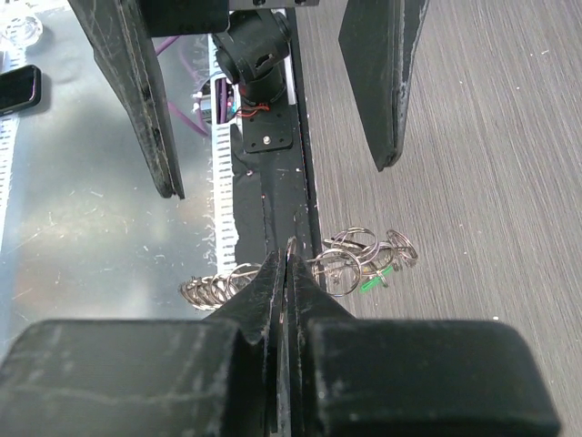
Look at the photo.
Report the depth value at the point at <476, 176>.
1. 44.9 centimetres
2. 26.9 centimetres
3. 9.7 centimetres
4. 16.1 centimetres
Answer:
1.
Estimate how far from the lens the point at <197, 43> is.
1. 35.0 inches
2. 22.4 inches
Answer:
2.
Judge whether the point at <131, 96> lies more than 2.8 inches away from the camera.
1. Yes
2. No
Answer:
1.
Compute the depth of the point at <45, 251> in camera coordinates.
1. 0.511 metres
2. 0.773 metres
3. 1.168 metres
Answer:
1.
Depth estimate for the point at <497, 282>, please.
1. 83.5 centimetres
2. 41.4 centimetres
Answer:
2.
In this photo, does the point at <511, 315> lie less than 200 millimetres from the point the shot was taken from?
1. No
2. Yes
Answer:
1.
